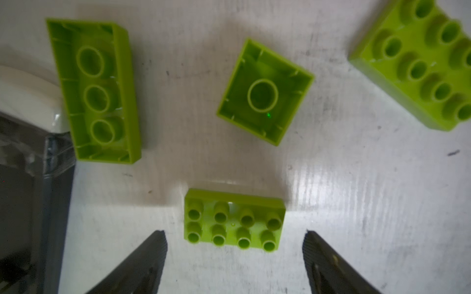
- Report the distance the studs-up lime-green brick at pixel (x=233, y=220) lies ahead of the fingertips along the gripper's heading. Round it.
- 1 centimeter
